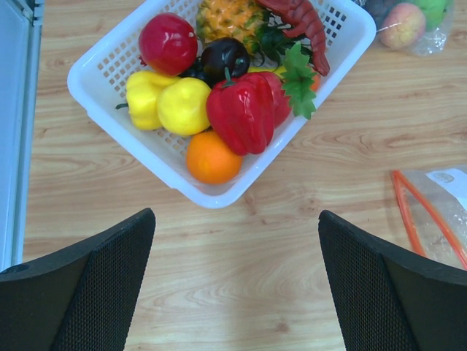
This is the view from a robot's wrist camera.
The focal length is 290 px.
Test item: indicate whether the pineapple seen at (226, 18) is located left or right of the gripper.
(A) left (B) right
A
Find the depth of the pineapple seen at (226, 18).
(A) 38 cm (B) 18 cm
A
